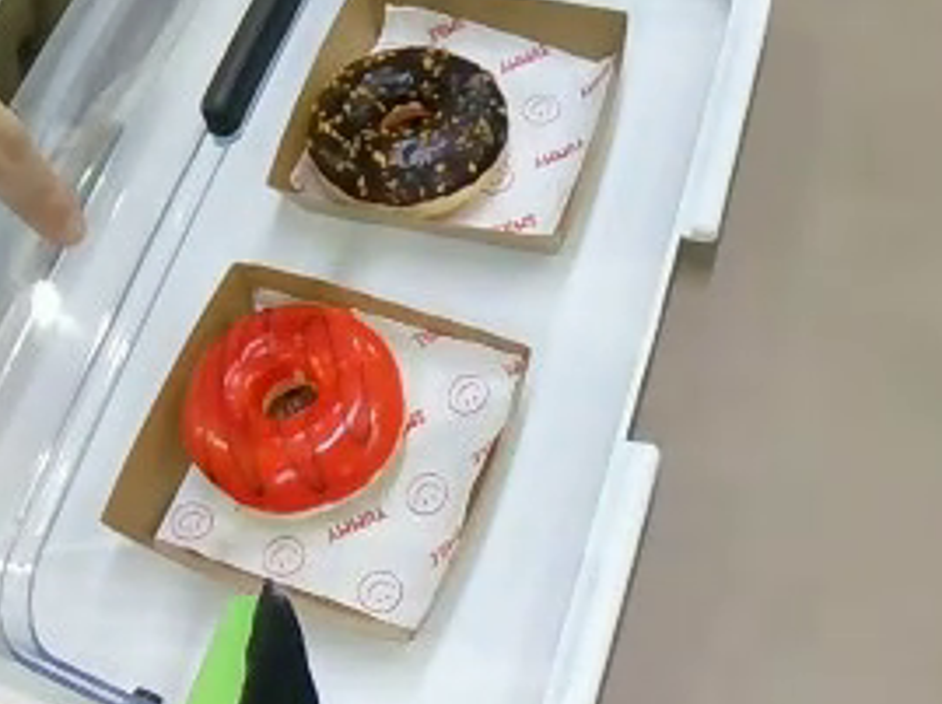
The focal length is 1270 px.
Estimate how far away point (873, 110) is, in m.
0.599
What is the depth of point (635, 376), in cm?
51.1
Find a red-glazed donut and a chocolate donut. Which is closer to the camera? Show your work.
Red-glazed donut: at (299, 394), depth: about 52.0 cm
Chocolate donut: at (414, 124), depth: about 57.7 cm
Comparison: 52.0 < 57.7
Closer: red-glazed donut
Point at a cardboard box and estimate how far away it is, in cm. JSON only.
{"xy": [586, 29], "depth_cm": 61.0}
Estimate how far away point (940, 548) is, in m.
0.485
